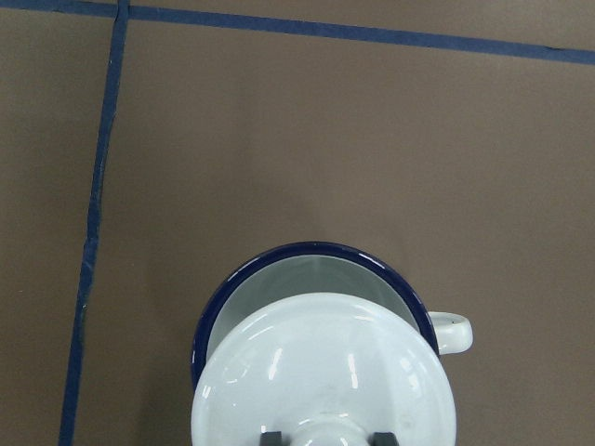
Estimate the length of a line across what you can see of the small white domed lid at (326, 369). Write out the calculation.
True span ≈ 9.2 cm
Endpoints: (204, 369), (442, 369)
Span in pixels = 442 - 204 = 238 px
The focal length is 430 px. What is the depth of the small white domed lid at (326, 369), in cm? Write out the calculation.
Distance = focal length × true span / span in pixels = 430 × 9.2 / 238 = 16.6 cm
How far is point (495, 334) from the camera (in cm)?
28.9
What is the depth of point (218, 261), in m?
0.295
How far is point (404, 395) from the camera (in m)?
0.164
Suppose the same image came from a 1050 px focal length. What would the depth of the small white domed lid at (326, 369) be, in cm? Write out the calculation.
Distance = focal length × true span / span in pixels = 1050 × 9.2 / 238 = 40.6 cm
